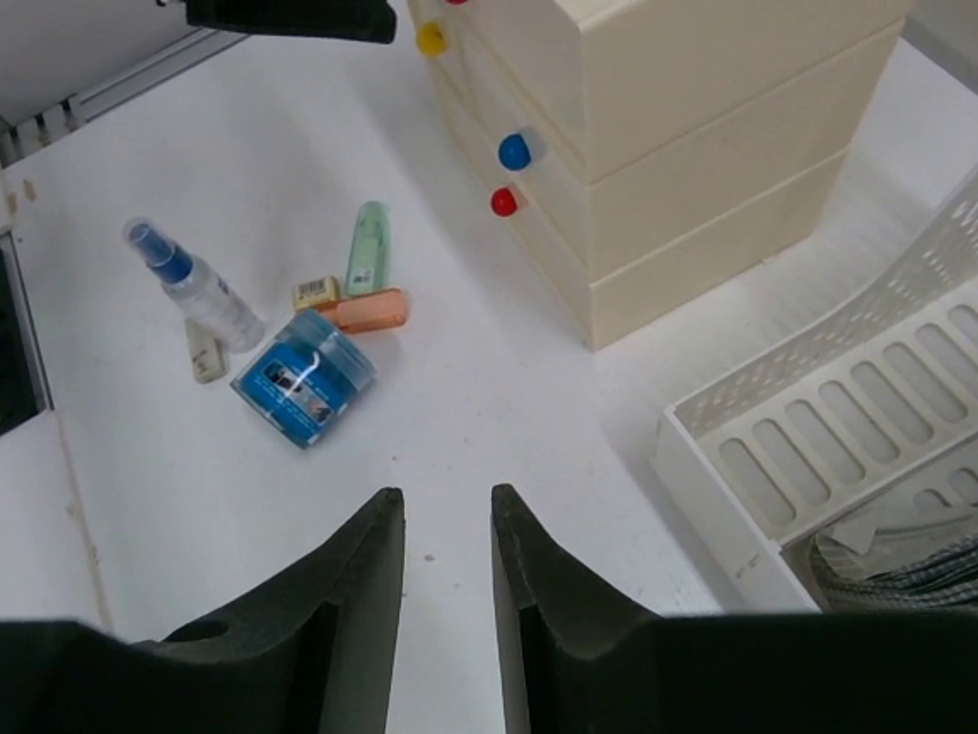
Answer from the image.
Prompt: Looking across the image horizontally, which side of the blue canister are the gripper fingers on?
Response: right

Prompt: In camera terms, the target is the orange highlighter seen at 378,311: what left/right, up/down and forward/back move should the blue canister seen at 302,383 make to get there? [centimeters]
Response: right 3.6, up 5.3, forward 6.6

